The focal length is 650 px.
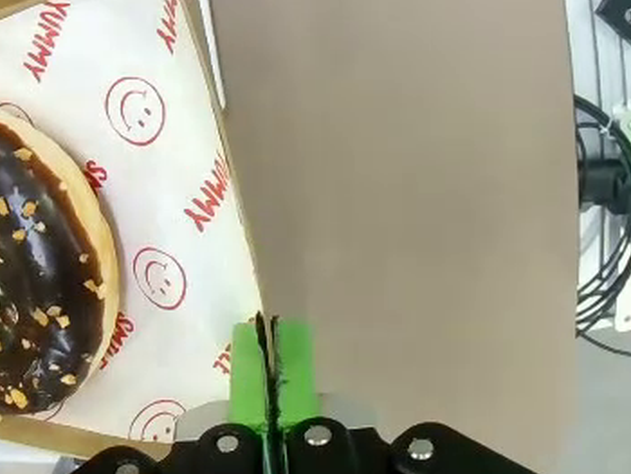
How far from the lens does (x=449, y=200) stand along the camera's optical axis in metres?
0.470

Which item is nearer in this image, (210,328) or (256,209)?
(210,328)

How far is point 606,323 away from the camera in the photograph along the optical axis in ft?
2.128

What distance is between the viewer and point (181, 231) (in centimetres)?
16.3

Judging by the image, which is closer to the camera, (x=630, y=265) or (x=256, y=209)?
(x=256, y=209)

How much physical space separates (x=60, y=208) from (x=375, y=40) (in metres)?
0.329

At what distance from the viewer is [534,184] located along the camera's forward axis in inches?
18.45

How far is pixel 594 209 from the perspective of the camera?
0.606m

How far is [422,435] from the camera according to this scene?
0.355 feet

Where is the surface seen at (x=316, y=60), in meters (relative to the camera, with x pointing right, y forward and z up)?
(0.002, 0.432, 0.119)

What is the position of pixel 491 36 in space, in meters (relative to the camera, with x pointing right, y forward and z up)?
(0.126, 0.431, 0.135)

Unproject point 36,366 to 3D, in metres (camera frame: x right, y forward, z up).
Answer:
(-0.071, 0.156, -0.035)

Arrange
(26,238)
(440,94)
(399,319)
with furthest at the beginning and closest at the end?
(399,319)
(440,94)
(26,238)

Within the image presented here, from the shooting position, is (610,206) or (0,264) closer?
(0,264)

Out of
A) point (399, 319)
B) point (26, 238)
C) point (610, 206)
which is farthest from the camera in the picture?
point (610, 206)

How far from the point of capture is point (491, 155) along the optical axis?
460mm

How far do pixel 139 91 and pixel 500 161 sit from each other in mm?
357

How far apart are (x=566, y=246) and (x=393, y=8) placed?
8.83 inches

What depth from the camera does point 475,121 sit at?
1.480 feet

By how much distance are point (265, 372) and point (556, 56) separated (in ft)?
1.266

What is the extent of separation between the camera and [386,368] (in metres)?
0.514

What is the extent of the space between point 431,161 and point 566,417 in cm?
27.1

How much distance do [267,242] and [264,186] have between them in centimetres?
4.2
